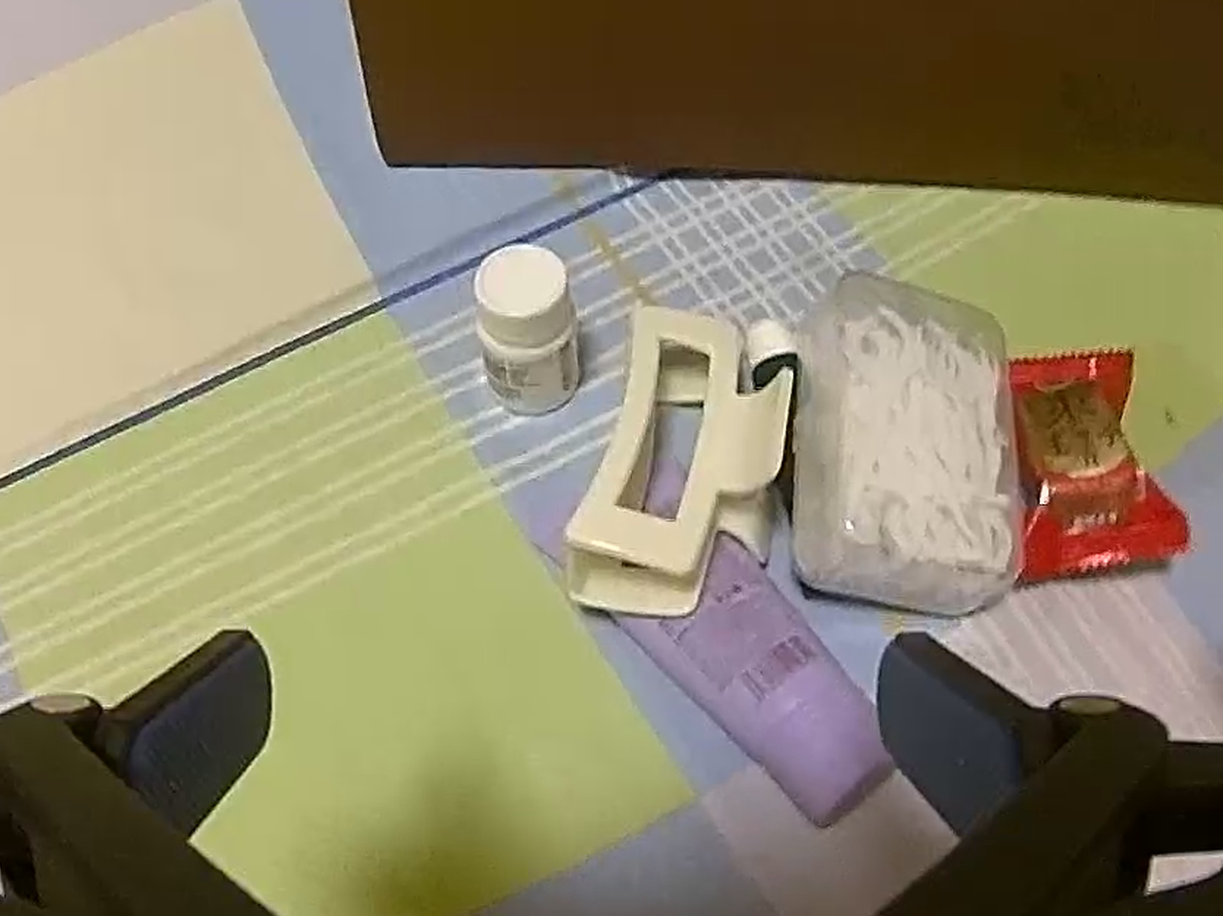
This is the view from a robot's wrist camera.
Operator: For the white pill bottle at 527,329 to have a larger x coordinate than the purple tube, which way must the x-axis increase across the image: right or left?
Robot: Left
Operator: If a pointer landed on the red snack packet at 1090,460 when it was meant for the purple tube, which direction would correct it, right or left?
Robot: Left
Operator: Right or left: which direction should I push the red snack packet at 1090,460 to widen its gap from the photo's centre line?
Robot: Right
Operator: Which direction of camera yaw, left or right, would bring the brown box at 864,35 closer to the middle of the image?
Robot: Right
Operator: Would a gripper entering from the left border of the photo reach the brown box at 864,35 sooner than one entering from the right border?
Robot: No
